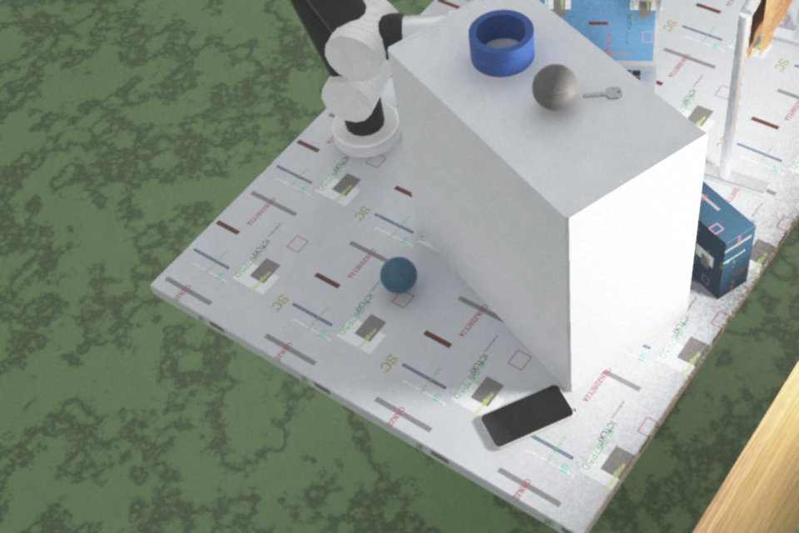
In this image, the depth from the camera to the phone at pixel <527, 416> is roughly 1.94 m.
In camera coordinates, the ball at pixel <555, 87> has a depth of 1.70 m.
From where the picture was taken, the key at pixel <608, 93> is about 1.76 m away.
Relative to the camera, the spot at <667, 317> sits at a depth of 1.99 m.
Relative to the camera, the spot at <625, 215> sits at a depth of 1.70 m.
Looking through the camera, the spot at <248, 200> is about 2.32 m away.
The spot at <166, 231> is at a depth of 3.25 m.
